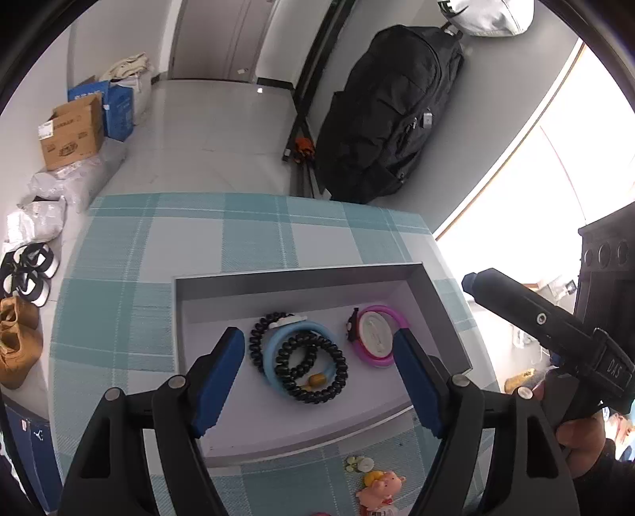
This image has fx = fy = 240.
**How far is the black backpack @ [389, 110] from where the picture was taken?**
approximately 355 millimetres

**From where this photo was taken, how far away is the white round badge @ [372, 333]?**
approximately 191 millimetres

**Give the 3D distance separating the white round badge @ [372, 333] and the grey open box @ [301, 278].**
approximately 81 millimetres

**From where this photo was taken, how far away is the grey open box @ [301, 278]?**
approximately 153 millimetres

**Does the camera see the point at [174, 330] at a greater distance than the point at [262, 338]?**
no

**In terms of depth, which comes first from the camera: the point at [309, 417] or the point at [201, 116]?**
the point at [309, 417]

